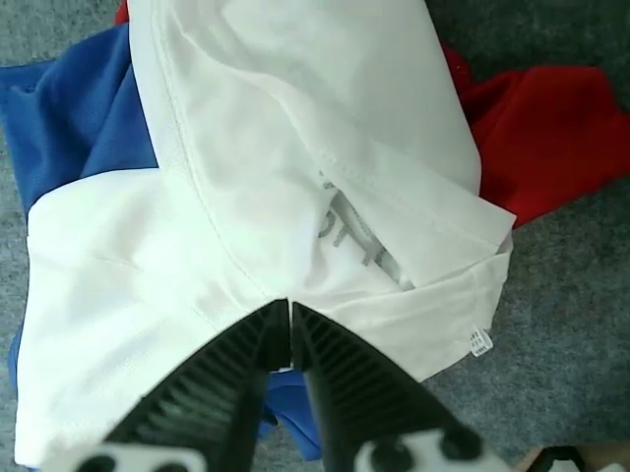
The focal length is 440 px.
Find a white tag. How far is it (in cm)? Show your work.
Location: (482, 343)
Edges: (481, 328), (481, 354)
Span in the image = 354 - 328 = 26 px
Actual span ≈ 1.3 cm
Depth = focal length · actual span / span in the image = 440 · 1.3 / 26 = 22.0 cm
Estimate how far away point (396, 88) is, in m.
0.170
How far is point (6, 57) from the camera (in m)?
0.233
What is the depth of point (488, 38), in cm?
19.8
